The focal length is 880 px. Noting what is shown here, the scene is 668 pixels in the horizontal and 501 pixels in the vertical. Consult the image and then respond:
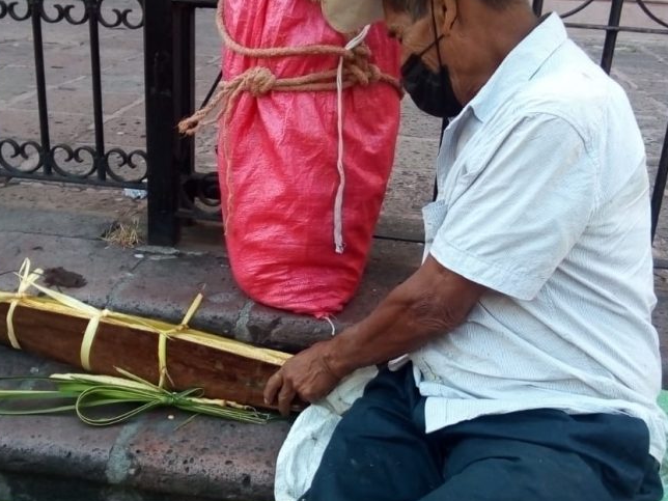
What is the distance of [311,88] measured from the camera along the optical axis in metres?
2.16

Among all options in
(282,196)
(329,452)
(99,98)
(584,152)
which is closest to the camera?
(584,152)

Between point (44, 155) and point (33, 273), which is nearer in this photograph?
point (33, 273)

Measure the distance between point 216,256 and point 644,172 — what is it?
54.8 inches

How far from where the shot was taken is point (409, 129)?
4682 mm

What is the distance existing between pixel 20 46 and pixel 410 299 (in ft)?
18.9

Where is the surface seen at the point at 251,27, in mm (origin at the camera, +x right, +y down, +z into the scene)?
(-201, -539, 2162)

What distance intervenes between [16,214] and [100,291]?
75 cm

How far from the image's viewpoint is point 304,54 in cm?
212

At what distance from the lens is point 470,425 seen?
1723 millimetres

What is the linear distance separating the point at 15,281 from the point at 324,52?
3.63ft

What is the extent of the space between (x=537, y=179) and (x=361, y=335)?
519 mm

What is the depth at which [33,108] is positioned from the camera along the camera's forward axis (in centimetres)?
452

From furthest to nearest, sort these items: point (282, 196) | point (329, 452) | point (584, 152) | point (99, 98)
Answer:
1. point (99, 98)
2. point (282, 196)
3. point (329, 452)
4. point (584, 152)

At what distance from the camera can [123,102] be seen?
4.84 metres

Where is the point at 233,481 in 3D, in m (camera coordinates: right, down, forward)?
(-0.23, 0.53, 2.00)

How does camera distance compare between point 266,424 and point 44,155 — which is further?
point 44,155

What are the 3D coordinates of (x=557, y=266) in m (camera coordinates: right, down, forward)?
(0.40, 0.03, 1.62)

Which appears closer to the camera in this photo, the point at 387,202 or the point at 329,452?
the point at 329,452

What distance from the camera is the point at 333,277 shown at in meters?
2.34

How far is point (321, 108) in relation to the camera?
2.17 m

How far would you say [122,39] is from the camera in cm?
746

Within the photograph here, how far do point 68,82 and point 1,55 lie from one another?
120cm
